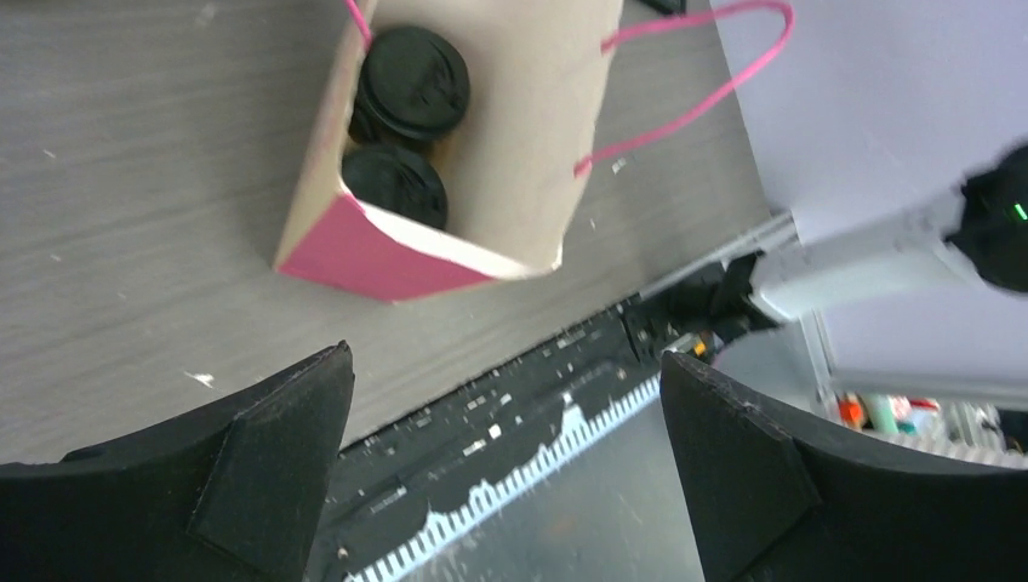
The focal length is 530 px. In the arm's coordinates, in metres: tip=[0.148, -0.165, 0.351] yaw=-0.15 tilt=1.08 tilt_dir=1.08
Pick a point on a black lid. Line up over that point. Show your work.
Black lid: pixel (416, 84)
Spot straight below the gripper: (293, 352)
Gap right in the picture: about 0.058 m
Gap up in the picture: about 0.201 m
Picture right, in the arm's axes = (cos(yaw), sin(yaw)) = (cos(-0.15), sin(-0.15)) = (0.989, -0.149)
Picture up, in the arm's axes = (-sin(yaw), cos(yaw)) = (0.149, 0.989)
Move = gap right * picture right + gap up * picture up = 0.058 * (0.989, -0.149) + 0.201 * (0.149, 0.989) = (0.087, 0.190) m
Goal = tip + move = (0.148, -0.165) + (0.087, 0.190) = (0.235, 0.025) m
Distance to move = sqrt(0.087^2 + 0.190^2) = 0.209 m
Lined up before the move (within 0.02 m)? 0.209 >= 0.02, so no
